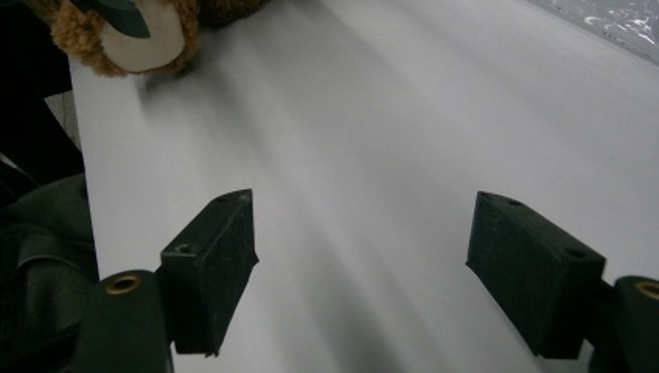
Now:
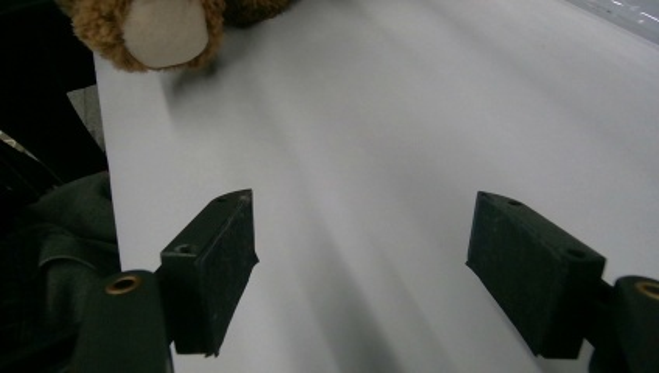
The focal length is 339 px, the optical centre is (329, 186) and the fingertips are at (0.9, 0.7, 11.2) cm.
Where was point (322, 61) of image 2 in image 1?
[292, 59]
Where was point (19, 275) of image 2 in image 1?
out of view
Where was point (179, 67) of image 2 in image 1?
[158, 70]
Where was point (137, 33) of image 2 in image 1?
[114, 40]
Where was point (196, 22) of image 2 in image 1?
[172, 27]
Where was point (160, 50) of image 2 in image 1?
[139, 55]
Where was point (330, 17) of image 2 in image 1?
[300, 17]
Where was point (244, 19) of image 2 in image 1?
[219, 20]
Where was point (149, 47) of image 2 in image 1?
[128, 53]
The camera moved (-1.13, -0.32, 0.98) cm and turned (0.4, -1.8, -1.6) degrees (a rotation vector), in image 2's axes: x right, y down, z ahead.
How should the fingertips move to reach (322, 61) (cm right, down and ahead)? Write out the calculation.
Match in image 1: (292, 59)
Lens distortion: small
Corrected for the turn = (292, 59) rotated by (-0.4, 1.8, 1.6) degrees = (306, 61)
Shift in x = 306 - 322 = -16 px
Pixels from centre = 306 - 329 = -23 px
Depth = (focal length * move right - pixels from centre * move ahead) / shift = (339 * (-1.13) - (-23) * 0.98) / (-16) = (-383.07 - (-22.54)) / (-16) = -360.53 / (-16) = 22.5 cm
Right of the camera = (x - centre x) * depth / focal length = (322 - 329) * 22.5 / 339 = -0.5 cm
Down from the camera = (y - centre y) * depth / focal length = (61 - 186) * 22.5 / 339 = -8.3 cm
Offset = (right, down, depth) - fingertips = (-0.5, -8.3, 22.5) - (0.9, 0.7, 11.2) = (-1.4, -9.0, 11.3) cm
Between the fingers? no
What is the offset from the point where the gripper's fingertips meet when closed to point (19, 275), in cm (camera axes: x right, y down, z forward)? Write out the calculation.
Match in image 1: out of view, so can't triangulate
Depth by eye ~ 23.2 cm
Right of the camera ~ -21.4 cm
Down from the camera ~ 6.2 cm
Offset = (right, down, depth) - fingertips = (-21.4, 6.2, 23.2) - (0.9, 0.7, 11.2) = (-22.3, 5.5, 12.0) cm
Between the fingers? no
